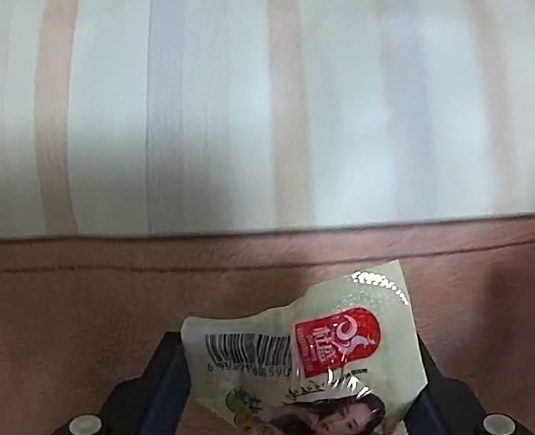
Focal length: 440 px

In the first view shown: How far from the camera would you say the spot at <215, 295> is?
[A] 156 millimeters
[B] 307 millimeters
A
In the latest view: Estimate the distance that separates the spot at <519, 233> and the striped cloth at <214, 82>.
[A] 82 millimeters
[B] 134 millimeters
B
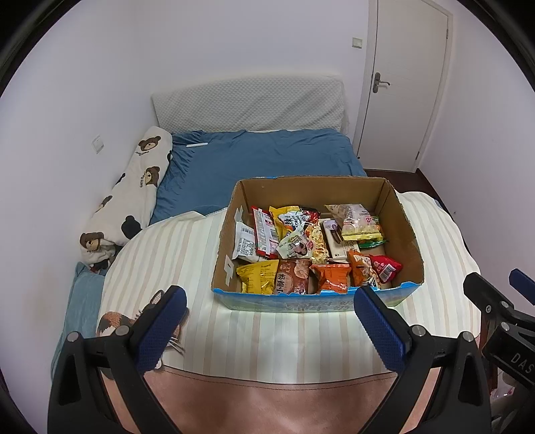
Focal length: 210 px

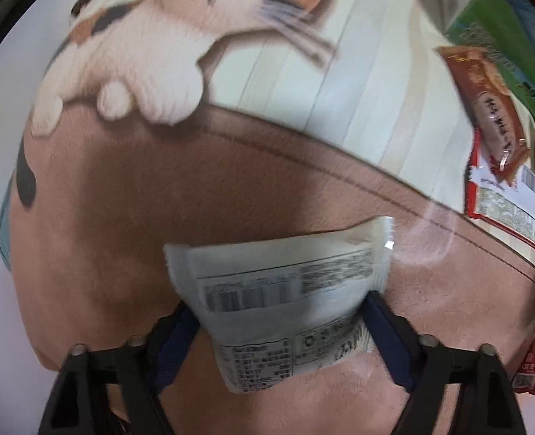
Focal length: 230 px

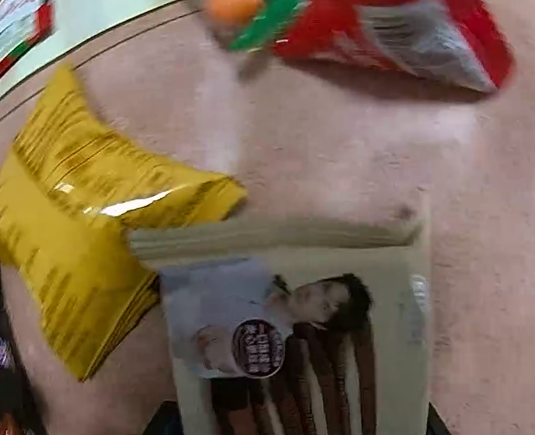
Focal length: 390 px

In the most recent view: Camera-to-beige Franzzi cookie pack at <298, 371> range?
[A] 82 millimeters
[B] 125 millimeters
A
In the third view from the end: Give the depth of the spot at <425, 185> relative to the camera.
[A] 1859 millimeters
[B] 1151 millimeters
A
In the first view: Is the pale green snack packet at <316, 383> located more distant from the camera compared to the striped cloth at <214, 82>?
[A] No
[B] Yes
A
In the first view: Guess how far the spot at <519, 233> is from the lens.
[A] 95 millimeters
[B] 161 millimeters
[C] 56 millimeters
B
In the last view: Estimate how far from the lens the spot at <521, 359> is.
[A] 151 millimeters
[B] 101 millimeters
B
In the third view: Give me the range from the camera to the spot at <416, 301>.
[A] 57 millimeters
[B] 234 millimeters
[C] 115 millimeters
C
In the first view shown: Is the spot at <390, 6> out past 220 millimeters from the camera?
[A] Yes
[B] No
B
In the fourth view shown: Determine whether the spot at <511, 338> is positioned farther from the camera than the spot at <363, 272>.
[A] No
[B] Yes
B
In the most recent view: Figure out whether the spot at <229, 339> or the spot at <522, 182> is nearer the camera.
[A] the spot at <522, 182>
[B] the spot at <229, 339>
B
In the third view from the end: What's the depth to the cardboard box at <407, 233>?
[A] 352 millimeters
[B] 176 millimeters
A
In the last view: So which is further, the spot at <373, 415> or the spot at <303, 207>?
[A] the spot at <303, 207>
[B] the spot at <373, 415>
A
